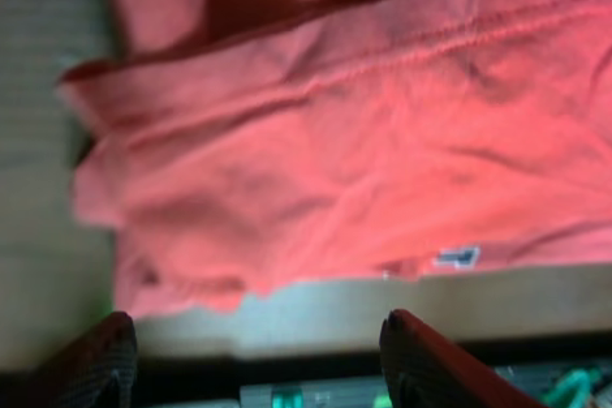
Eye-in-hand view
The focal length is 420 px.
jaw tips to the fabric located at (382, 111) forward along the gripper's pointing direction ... 0.06 meters
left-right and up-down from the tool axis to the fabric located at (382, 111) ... 0.04 meters right / 0.03 meters up
